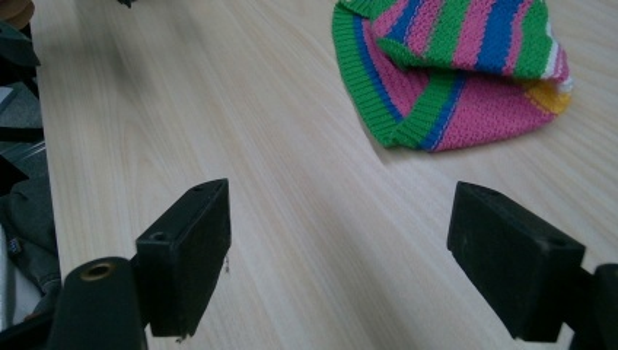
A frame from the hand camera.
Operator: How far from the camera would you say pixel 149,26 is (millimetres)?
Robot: 306 mm
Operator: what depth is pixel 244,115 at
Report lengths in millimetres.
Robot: 230 mm
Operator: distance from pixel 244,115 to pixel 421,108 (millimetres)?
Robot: 122 mm
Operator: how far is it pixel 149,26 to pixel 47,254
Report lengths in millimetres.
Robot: 244 mm
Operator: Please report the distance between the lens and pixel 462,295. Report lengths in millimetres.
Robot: 151 mm
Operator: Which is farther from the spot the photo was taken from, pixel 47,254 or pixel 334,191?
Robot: Pixel 47,254
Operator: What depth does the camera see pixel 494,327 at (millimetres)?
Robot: 143 mm
